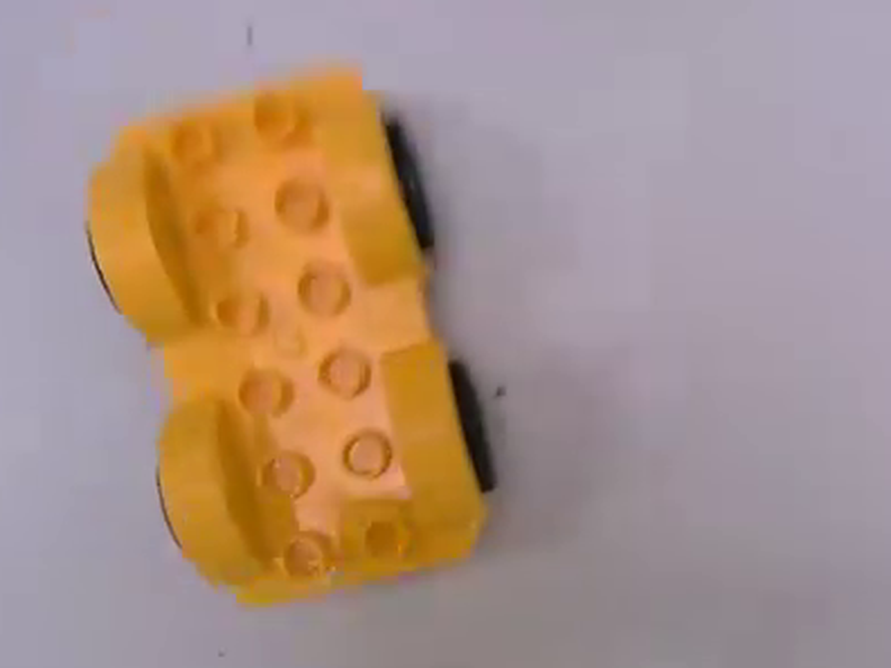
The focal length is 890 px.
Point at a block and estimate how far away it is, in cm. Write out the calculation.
Location: (253, 230)
Edges: (223, 100), (355, 582)
Apparent size = √((355 − 223)² + (582 − 100)²) = 500 px
Physical size ≈ 9.1 cm
Depth = focal length × physical size / apparent size = 890 × 9.1 / 500 = 16.2 cm
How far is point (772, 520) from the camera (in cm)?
18.3
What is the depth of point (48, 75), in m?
0.181
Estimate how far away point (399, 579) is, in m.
0.186
